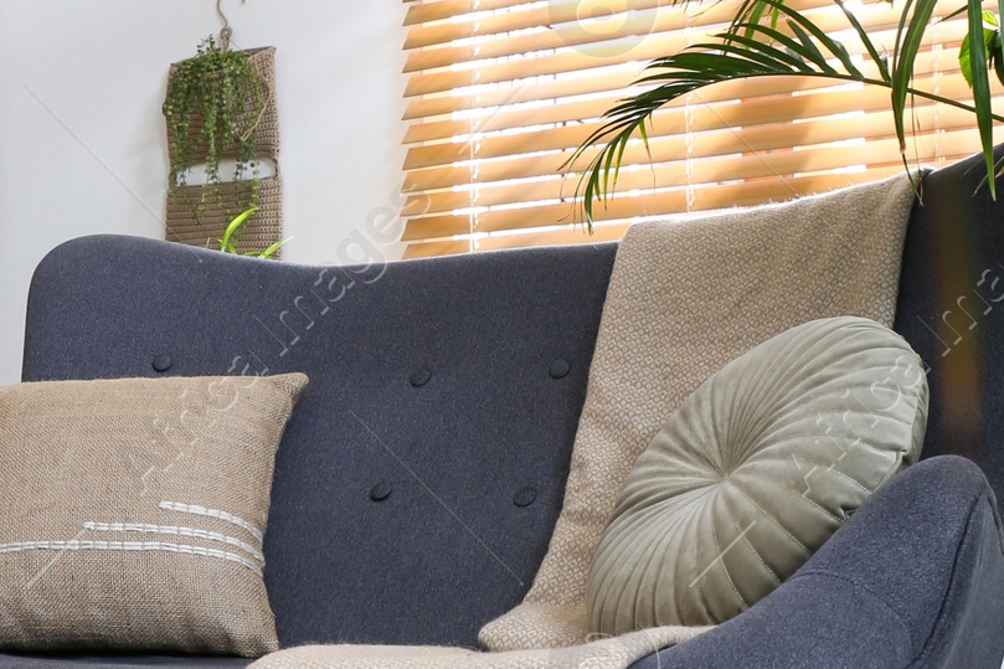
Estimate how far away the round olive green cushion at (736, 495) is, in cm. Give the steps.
Opposite edges: (589, 634), (905, 339)
Physical span ≈ 36.7 cm
Apparent span = √((905 − 589)² + (634 − 339)²) = 432 px
Focal length ≈ 2020 px
Depth = focal length × physical span / apparent span = 2020 × 36.7 / 432 = 171.6 cm
